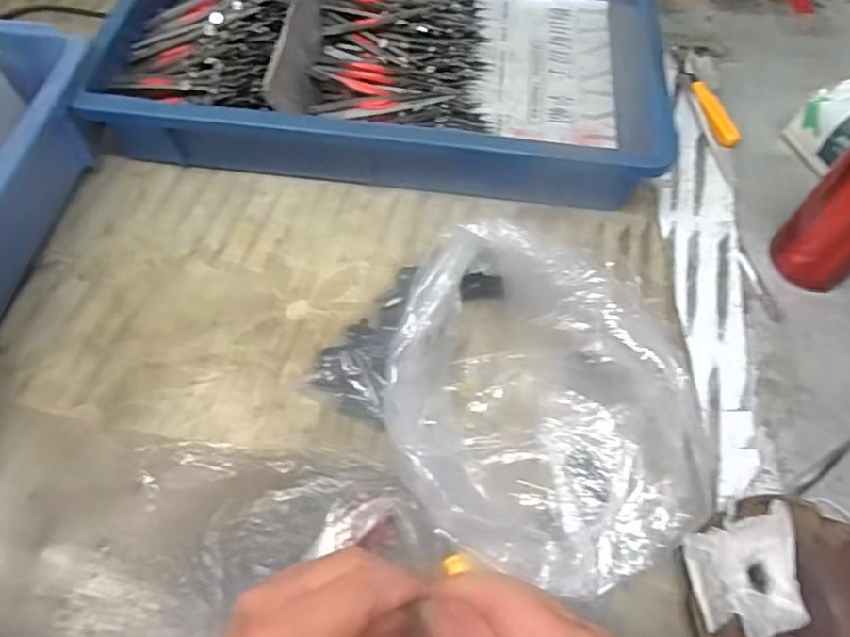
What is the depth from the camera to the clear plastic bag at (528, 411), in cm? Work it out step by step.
Opposite edges: (547, 239), (549, 592)
Real size parallel to the image plane ≈ 19.9 cm
Apparent size = √((549 − 547)² + (592 − 239)²) = 353 px
Focal length ≈ 600 px
Distance = focal length × real size ÷ apparent size = 600 × 19.9 ÷ 353 = 33.8 cm
